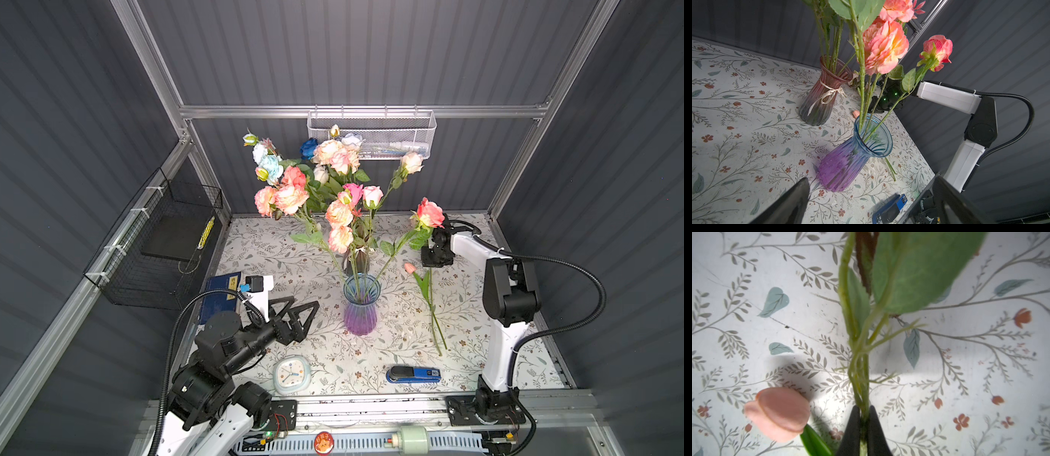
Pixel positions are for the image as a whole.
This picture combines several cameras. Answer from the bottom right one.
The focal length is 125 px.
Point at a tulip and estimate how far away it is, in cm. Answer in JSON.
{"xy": [779, 412], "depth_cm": 9.7}
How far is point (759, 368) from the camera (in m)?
0.12
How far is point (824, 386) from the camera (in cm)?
12.3
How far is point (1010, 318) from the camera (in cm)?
11.1
